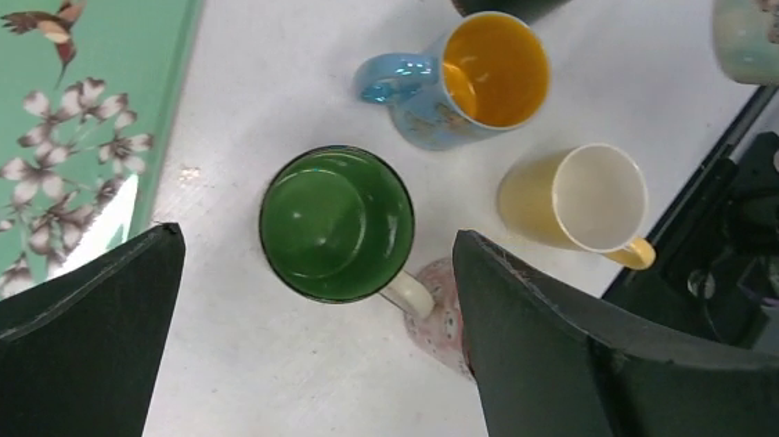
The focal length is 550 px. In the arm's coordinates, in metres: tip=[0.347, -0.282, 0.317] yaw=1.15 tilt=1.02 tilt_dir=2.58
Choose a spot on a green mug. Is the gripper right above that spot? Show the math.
Green mug: pixel (338, 209)
Where the gripper would land: (262, 240)
Gap right in the picture ≈ 0.068 m
Gap up in the picture ≈ 0.026 m
Picture right, in the arm's axes = (cos(yaw), sin(yaw)) = (cos(1.15), sin(1.15)) = (0.408, 0.913)
Picture up, in the arm's axes = (-sin(yaw), cos(yaw)) = (-0.913, 0.408)
Move = gap right · picture right + gap up · picture up = 0.068 · (0.408, 0.913) + 0.026 · (-0.913, 0.408) = (0.004, 0.073) m
New position = tip + move = (0.347, -0.282) + (0.004, 0.073) = (0.351, -0.209) m
Length of the move = √(0.004² + 0.073²) = 0.073 m
Lined up (within 0.02 m)? 0.073 ≥ 0.02, so no
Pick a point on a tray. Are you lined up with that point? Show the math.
Tray: pixel (29, 150)
Where the gripper would land: (262, 240)
Gap right in the picture ≈ -0.170 m
Gap up in the picture ≈ 0.066 m
Picture right, in the arm's axes = (cos(yaw), sin(yaw)) = (cos(1.15), sin(1.15)) = (0.408, 0.913)
Picture up, in the arm's axes = (-sin(yaw), cos(yaw)) = (-0.913, 0.408)
Move = gap right · picture right + gap up · picture up = -0.170 · (0.408, 0.913) + 0.066 · (-0.913, 0.408) = (-0.130, -0.128) m
New position = tip + move = (0.347, -0.282) + (-0.130, -0.128) = (0.217, -0.410) m
Length of the move = √((-0.130)² + (-0.128)²) = 0.182 m
Lined up (within 0.02 m)? 0.182 ≥ 0.02, so no
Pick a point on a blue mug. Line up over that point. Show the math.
Blue mug: pixel (464, 91)
Where the gripper would land: (262, 240)
Gap right in the picture ≈ 0.180 m
Gap up in the picture ≈ 0.131 m
Picture right, in the arm's axes = (cos(yaw), sin(yaw)) = (cos(1.15), sin(1.15)) = (0.408, 0.913)
Picture up, in the arm's axes = (-sin(yaw), cos(yaw)) = (-0.913, 0.408)
Move = gap right · picture right + gap up · picture up = 0.180 · (0.408, 0.913) + 0.131 · (-0.913, 0.408) = (-0.046, 0.218) m
New position = tip + move = (0.347, -0.282) + (-0.046, 0.218) = (0.301, -0.064) m
Length of the move = √((-0.046)² + 0.218²) = 0.223 m
Already lined up (within 0.02 m)? 0.223 ≥ 0.02, so no
